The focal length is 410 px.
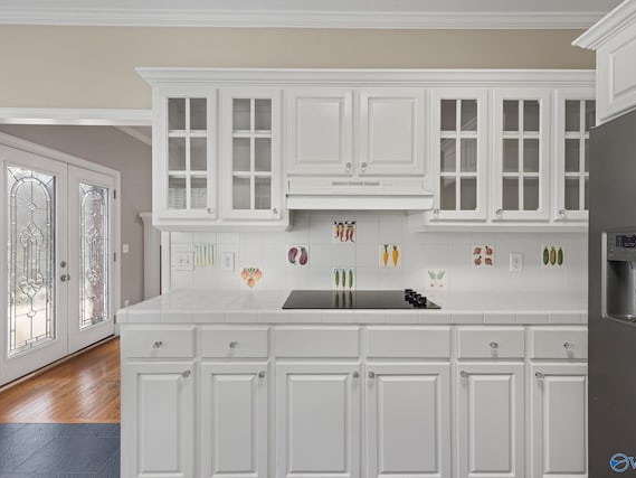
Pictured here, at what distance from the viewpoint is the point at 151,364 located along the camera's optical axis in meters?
1.88

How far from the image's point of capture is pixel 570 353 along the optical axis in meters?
1.86

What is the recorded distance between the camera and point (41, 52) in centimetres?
252

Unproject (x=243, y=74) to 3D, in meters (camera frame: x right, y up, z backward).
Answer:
(-0.40, 0.88, -2.18)

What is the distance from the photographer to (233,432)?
188 centimetres

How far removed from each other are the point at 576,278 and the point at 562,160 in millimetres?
786

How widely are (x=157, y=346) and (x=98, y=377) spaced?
2.16 metres

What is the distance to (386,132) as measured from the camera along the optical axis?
2.20m

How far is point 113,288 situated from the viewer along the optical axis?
4818 mm

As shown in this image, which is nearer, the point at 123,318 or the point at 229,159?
the point at 123,318

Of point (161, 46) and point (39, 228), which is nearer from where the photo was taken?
point (161, 46)

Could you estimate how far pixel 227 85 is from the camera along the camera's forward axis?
221cm

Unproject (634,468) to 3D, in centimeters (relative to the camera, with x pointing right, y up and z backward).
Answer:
(93, -67, -119)

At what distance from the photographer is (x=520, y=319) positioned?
73.6 inches

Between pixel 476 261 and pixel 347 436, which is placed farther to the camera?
pixel 476 261

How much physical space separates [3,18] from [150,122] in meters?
1.08

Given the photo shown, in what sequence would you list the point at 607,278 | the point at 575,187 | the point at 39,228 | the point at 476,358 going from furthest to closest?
the point at 39,228 → the point at 575,187 → the point at 476,358 → the point at 607,278

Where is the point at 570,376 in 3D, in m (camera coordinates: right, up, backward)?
(1.17, -0.63, -1.87)

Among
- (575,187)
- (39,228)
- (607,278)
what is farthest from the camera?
(39,228)

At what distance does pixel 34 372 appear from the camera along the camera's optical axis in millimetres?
3623

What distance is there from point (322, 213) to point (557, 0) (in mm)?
1835

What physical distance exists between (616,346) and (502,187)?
3.78 ft

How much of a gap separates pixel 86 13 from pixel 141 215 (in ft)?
10.4
